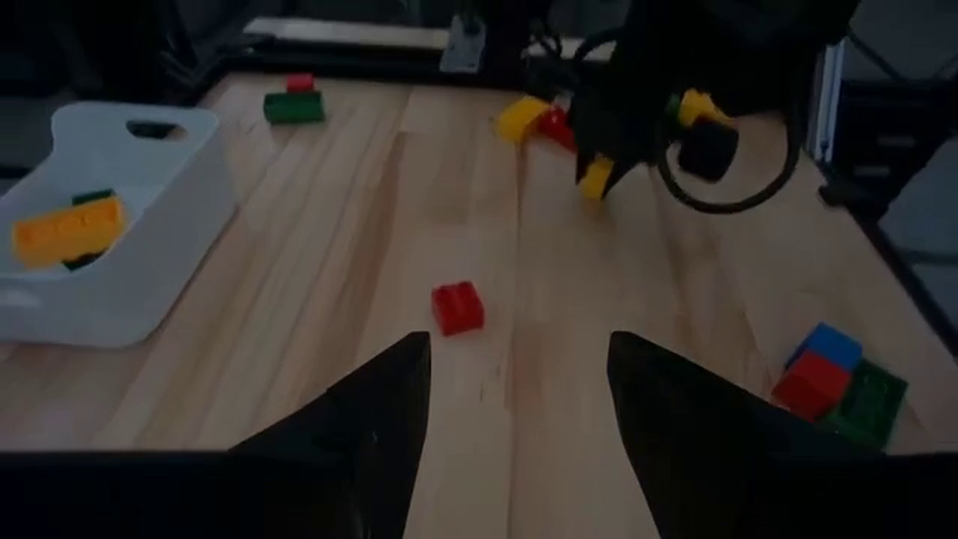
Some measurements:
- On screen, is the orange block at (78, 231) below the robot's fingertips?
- no
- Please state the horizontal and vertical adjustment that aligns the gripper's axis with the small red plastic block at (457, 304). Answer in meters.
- left 0.029 m and down 0.088 m
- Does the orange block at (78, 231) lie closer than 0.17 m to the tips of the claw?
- no
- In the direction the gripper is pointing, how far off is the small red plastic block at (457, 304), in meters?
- 0.230 m
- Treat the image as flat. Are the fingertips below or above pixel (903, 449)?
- above
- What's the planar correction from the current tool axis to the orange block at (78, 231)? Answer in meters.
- left 0.296 m and down 0.032 m
